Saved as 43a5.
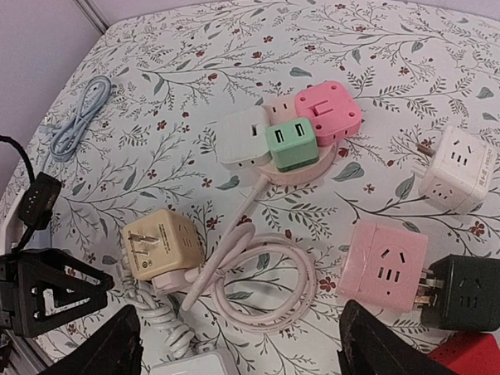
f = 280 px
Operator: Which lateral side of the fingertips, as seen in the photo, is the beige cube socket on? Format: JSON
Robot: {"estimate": "left"}
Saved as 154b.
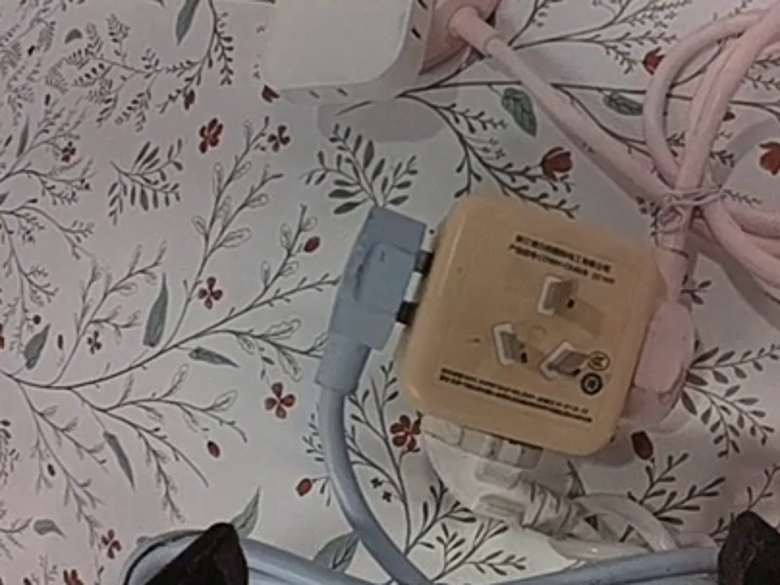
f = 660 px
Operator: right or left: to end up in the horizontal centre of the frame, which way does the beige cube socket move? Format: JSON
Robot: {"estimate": "left"}
